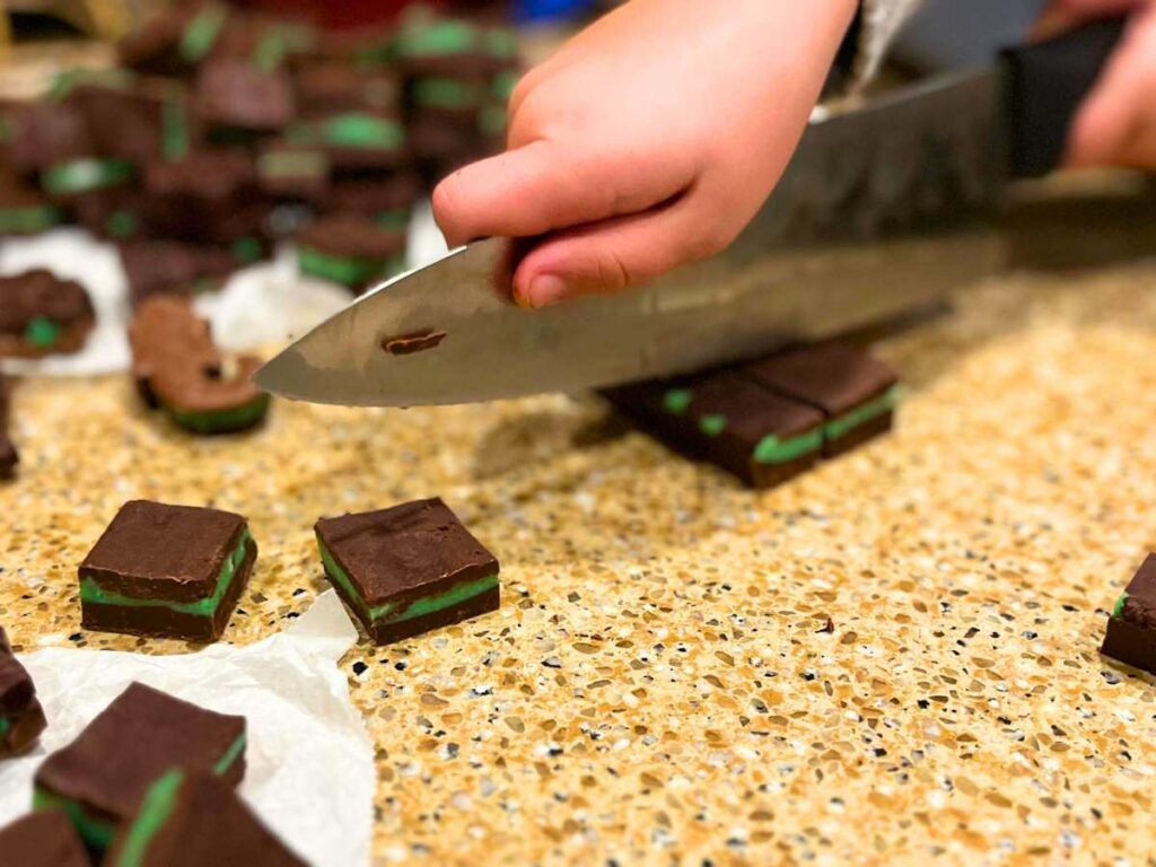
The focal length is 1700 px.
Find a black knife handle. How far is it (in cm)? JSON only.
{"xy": [1053, 92], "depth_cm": 41.2}
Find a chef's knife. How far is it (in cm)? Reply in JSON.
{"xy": [749, 298], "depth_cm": 38.0}
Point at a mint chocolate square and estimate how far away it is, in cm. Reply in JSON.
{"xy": [134, 760], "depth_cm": 28.6}
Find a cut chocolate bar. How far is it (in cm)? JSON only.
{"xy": [729, 425], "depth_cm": 36.5}
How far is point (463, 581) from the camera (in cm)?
32.4
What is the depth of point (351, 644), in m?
0.323
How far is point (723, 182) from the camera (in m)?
0.327
